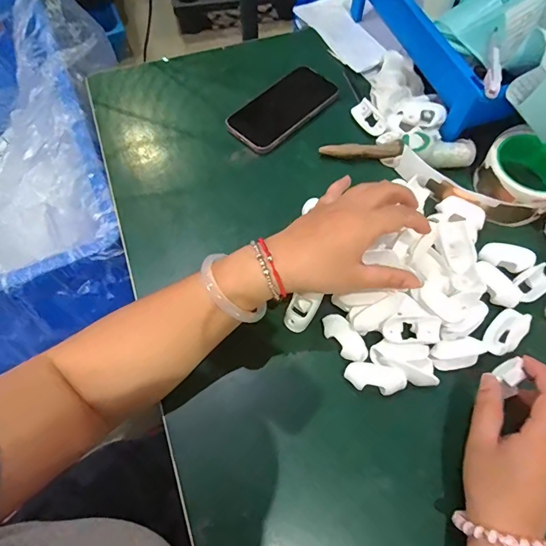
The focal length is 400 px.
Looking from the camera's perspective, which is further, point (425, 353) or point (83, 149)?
point (83, 149)

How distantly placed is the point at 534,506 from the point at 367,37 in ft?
1.943

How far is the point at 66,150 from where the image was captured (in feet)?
1.571

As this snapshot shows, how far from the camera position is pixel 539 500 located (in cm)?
27.7

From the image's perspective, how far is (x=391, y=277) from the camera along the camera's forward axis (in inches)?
12.88

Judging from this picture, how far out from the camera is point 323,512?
0.331 metres

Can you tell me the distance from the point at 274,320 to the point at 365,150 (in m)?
0.241

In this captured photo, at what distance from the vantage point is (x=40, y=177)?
1.590 feet

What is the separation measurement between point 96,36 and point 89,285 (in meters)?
0.414

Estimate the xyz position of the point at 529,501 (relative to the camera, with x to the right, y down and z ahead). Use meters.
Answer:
(0.177, 0.158, 0.273)

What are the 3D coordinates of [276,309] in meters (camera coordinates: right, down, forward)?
(0.003, 0.035, 0.382)

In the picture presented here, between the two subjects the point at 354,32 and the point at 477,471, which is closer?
the point at 477,471

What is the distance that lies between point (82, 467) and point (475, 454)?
44.3 centimetres

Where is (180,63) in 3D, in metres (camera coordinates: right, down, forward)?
(-0.131, -0.295, 0.560)

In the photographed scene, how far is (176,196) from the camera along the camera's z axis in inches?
17.60

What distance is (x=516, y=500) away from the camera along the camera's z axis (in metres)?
0.272

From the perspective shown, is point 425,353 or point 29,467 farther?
point 425,353

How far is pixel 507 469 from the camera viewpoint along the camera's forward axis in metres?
0.282

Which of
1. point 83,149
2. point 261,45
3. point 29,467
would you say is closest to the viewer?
point 29,467

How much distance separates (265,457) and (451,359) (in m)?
0.189

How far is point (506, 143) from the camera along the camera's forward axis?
473 millimetres

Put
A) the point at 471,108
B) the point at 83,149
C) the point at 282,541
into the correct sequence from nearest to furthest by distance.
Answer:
1. the point at 282,541
2. the point at 471,108
3. the point at 83,149

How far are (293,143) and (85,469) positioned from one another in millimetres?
472
